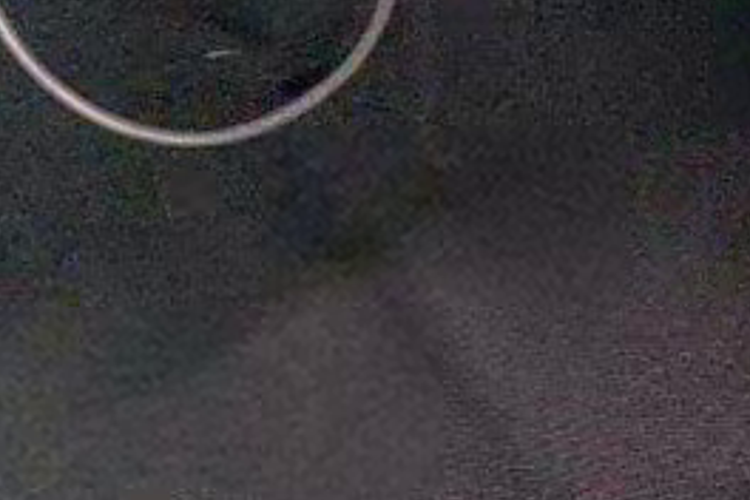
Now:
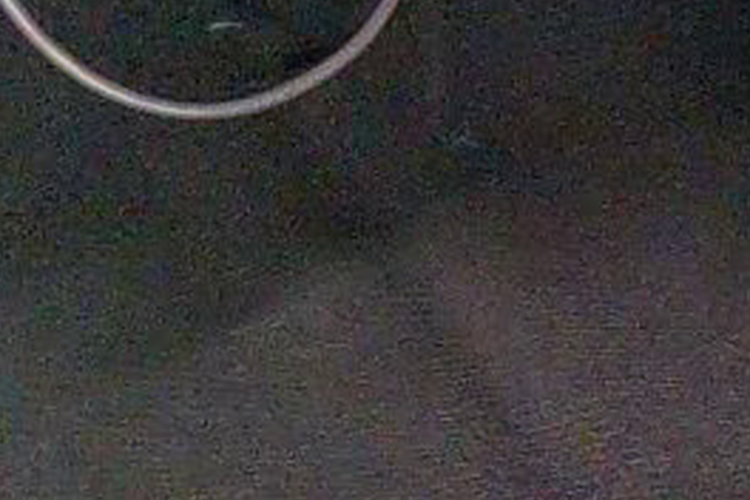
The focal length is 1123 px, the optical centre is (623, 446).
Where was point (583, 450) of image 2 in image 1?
[568, 456]
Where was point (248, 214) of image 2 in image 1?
[246, 235]
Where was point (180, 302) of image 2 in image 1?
[181, 322]
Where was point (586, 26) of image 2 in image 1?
[570, 44]
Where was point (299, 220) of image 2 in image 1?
[294, 240]
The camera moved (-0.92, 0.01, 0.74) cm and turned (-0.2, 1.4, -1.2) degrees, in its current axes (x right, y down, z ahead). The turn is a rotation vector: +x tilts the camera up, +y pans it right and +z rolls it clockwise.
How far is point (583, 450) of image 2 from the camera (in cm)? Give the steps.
Same point in image 1: (568, 456)
Lens distortion: small
Without the rotation = (568, 456) rotated by (0.2, -1.4, 1.2) degrees = (540, 451)
Shift in x = 540 − 583 = -43 px
Pixels from centre = 540 − 623 = -83 px
Depth = (focal length × move right − pixels from centre × move ahead) / shift = (1123 × (-0.92) − (-83) × 0.74) / (-43) = (-1033.16 − (-61.42)) / (-43) = -971.74 / (-43) = 22.6 cm
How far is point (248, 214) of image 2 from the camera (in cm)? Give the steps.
Same point in image 1: (246, 235)
Lens distortion: small
Without the rotation = (246, 235) rotated by (0.2, -1.4, 1.2) degrees = (220, 221)
Shift in x = 220 − 248 = -28 px
Pixels from centre = 220 − 623 = -403 px
Depth = (focal length × move right − pixels from centre × move ahead) / shift = (1123 × (-0.92) − (-403) × 0.74) / (-28) = (-1033.16 − (-298.22)) / (-28) = -734.94 / (-28) = 26.2 cm
